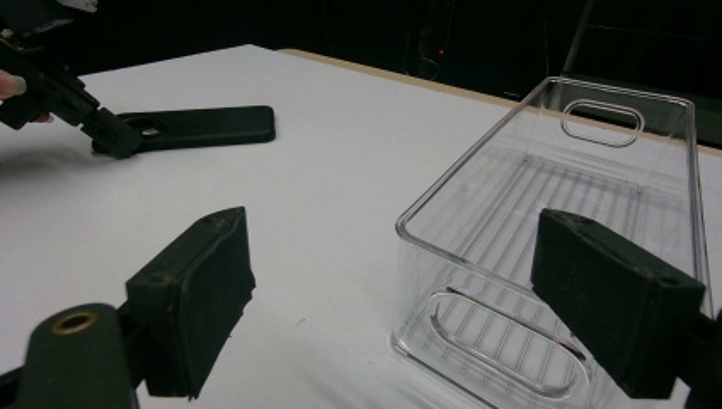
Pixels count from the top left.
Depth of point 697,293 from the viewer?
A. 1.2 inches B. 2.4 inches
B
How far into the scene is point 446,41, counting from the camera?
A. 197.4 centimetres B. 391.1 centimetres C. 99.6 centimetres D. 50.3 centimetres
A
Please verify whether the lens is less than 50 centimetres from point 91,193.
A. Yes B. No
A
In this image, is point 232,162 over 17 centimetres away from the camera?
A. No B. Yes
B
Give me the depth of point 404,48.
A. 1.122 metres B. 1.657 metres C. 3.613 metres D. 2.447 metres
B
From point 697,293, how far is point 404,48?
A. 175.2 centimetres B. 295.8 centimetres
A
